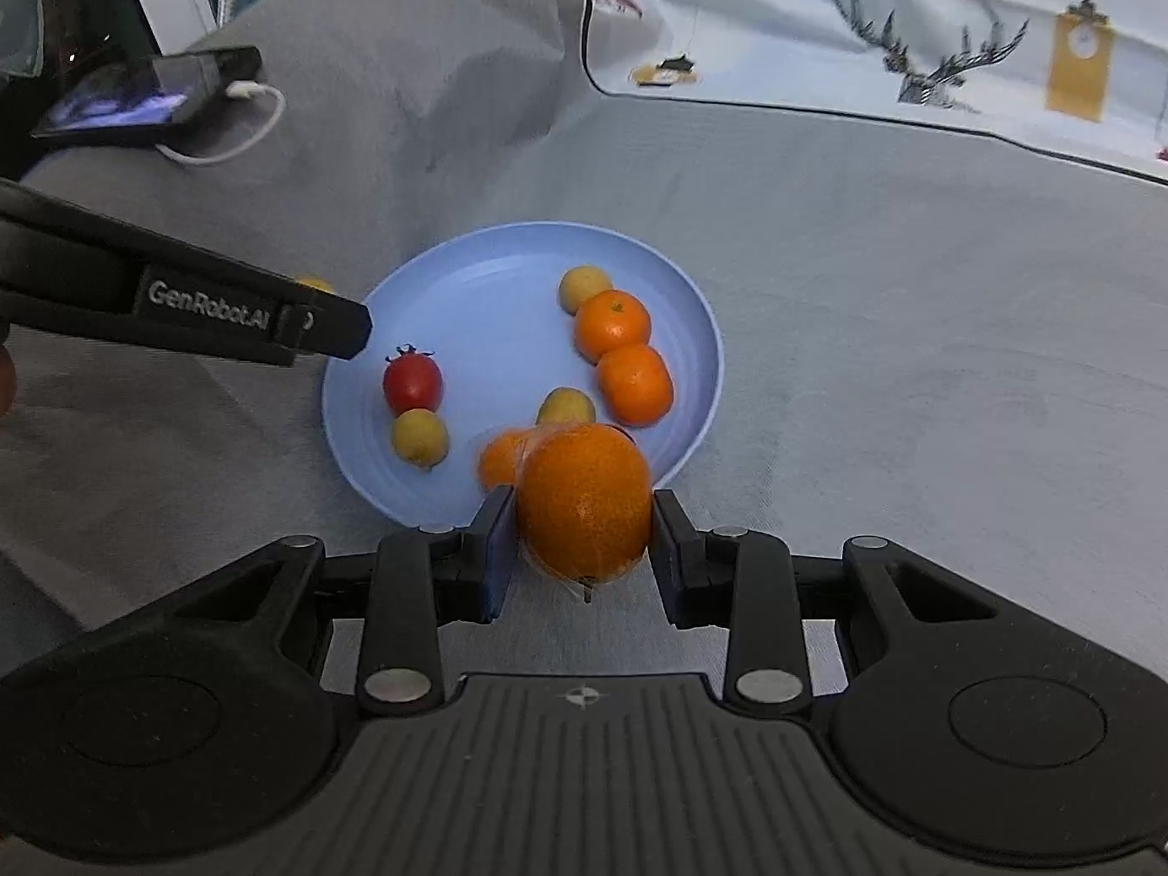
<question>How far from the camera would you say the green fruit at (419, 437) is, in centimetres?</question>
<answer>Somewhere near 28.0 centimetres.</answer>
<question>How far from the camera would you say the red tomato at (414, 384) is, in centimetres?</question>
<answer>Somewhere near 29.8 centimetres.</answer>
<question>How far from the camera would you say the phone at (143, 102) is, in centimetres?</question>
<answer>Somewhere near 25.5 centimetres.</answer>
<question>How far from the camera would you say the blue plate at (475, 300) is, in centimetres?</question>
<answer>Somewhere near 35.0 centimetres.</answer>
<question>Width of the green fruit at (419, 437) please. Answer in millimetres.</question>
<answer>My estimate is 28 millimetres.</answer>
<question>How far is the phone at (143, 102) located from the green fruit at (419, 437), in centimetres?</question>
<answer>I get 23.6 centimetres.</answer>
